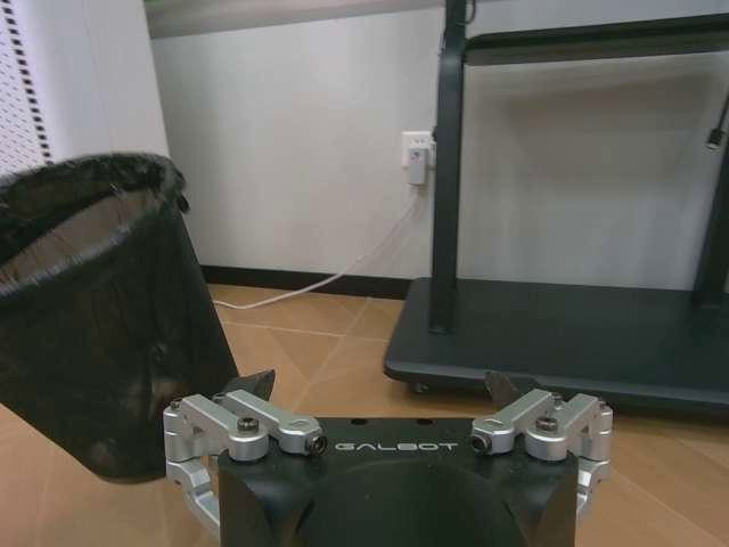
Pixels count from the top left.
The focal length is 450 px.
For pixel (581, 361) versus pixel (428, 116), the deeper object is pixel (428, 116).
Of pixel (663, 22) and pixel (299, 43), the more distant from the viewpoint is pixel (299, 43).
The z-distance from the camera to pixel (289, 303) is 121.9 cm.
Of pixel (628, 521) and pixel (382, 90), the more remote from the camera is pixel (382, 90).
The direct distance between pixel (299, 43) and pixel (289, 303) works out to 65.4 cm.
